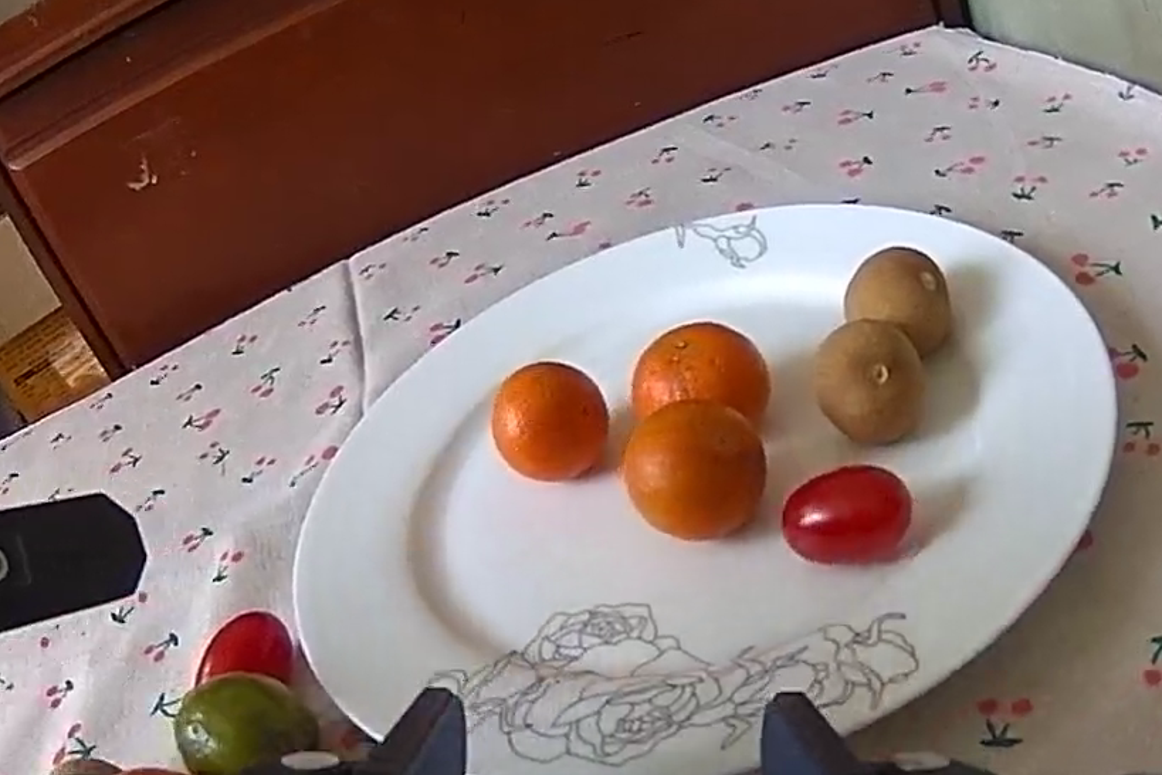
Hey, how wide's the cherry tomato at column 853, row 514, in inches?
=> 1.0 inches
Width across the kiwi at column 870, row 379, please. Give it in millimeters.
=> 25 millimeters
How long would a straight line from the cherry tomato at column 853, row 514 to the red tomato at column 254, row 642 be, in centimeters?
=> 14.4 centimeters
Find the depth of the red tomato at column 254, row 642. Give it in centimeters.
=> 24.5 centimeters
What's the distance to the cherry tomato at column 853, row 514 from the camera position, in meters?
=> 0.204 meters
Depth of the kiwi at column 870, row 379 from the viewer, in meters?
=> 0.227 meters
